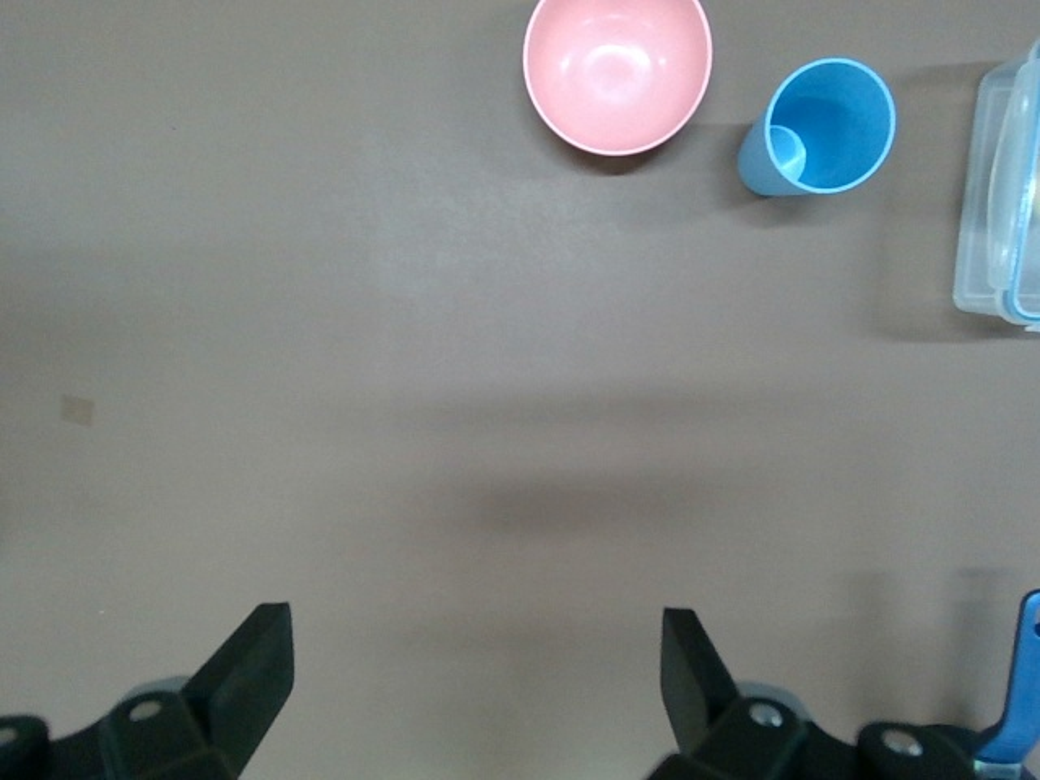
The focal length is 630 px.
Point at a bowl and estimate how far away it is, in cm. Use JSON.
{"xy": [615, 69], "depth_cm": 48.9}
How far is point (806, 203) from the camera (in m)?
0.512
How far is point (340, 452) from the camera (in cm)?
55.6
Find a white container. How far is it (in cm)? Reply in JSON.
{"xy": [998, 251], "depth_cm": 46.8}
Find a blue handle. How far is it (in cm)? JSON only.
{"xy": [1009, 740], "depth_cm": 49.6}
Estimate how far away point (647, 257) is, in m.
0.523
